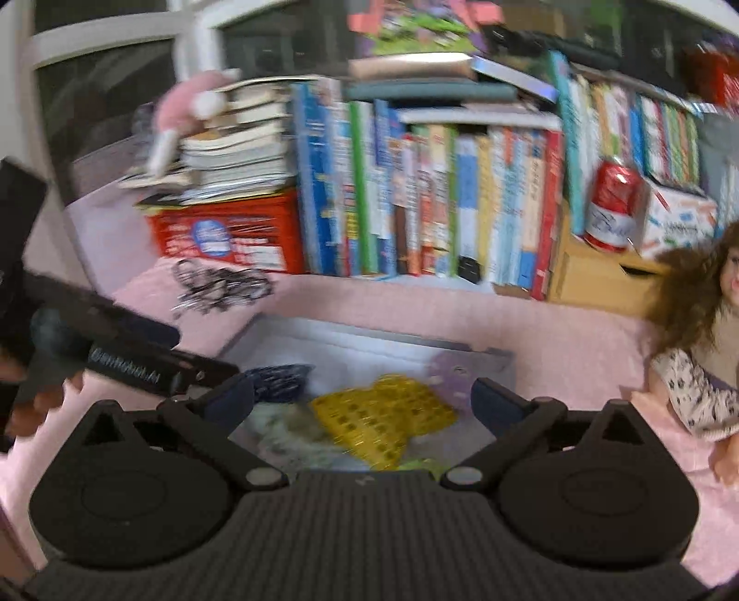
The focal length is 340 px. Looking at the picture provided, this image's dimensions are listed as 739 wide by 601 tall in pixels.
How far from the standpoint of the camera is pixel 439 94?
0.36 m

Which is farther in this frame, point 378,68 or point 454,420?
point 378,68

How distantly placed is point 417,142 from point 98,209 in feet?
1.93

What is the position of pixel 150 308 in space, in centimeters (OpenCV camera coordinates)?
(-36.0, 2.4, 49.9)

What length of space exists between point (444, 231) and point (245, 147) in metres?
0.30

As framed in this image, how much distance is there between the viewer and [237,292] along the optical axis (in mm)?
490

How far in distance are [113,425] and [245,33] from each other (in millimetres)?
873

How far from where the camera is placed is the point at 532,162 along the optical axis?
374mm

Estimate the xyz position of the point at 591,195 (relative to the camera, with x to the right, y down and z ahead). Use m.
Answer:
(0.280, -0.122, 0.346)

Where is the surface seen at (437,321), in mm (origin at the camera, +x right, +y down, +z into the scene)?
(89, 34, 418)

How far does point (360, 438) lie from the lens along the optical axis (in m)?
0.23

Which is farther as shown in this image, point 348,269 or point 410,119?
point 348,269

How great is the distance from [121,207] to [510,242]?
0.70m

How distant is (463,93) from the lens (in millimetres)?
353

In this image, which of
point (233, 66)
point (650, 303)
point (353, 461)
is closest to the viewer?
point (353, 461)

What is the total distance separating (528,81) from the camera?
12.37 inches

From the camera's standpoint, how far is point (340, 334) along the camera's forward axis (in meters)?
0.38

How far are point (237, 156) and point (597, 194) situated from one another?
1.581ft

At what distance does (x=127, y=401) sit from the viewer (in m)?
0.33

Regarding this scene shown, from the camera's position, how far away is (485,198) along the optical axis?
433mm

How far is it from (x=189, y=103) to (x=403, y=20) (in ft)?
1.17

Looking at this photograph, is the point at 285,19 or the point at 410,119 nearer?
the point at 410,119

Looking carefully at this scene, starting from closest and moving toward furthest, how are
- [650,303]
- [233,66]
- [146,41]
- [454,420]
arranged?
1. [454,420]
2. [650,303]
3. [146,41]
4. [233,66]
